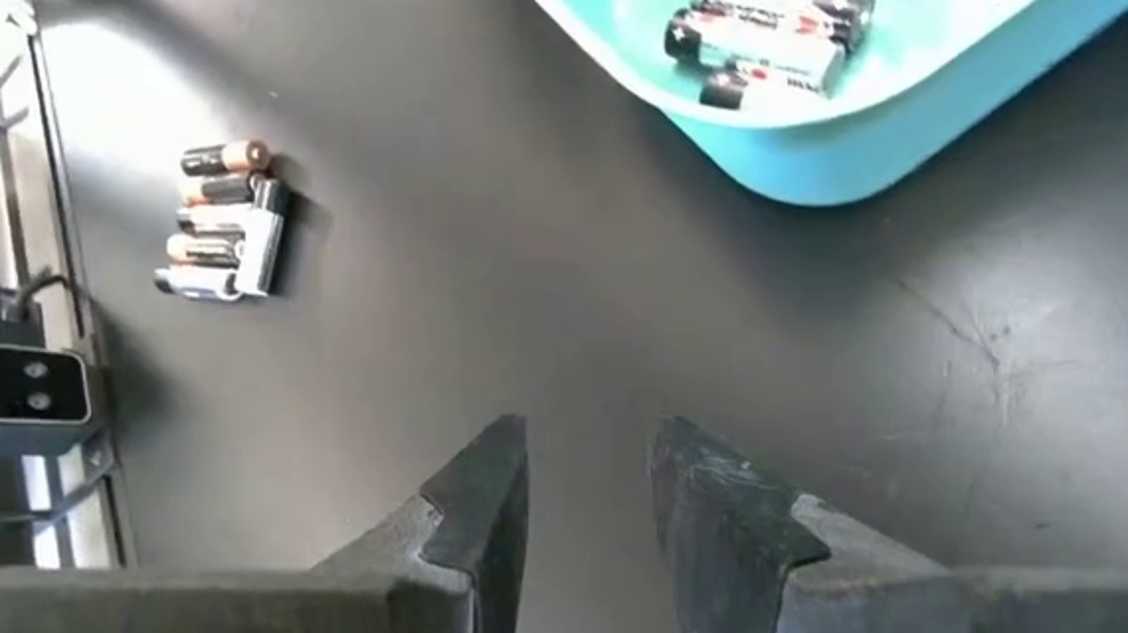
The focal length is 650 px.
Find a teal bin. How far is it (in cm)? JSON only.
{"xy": [974, 32], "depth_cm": 9.2}
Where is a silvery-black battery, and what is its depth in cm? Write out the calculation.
Pixel: (709, 40)
Endpoints: (668, 31), (840, 67)
Size in the image = √((840 − 668)² + (67 − 31)²) = 176 px
Actual size ≈ 5.0 cm
Distance = focal length × actual size ÷ size in the image = 650 × 5.0 ÷ 176 = 18.5 cm
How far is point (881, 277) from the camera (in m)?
0.165
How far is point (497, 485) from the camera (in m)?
0.077
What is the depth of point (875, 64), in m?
0.169
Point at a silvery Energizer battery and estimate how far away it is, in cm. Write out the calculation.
Pixel: (266, 218)
Endpoints: (250, 294), (273, 180)
Size in the image = √((273 − 250)² + (294 − 180)²) = 116 px
Actual size ≈ 5.0 cm
Distance = focal length × actual size ÷ size in the image = 650 × 5.0 ÷ 116 = 28.0 cm
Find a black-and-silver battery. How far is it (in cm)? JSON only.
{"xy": [194, 281], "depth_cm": 28.4}
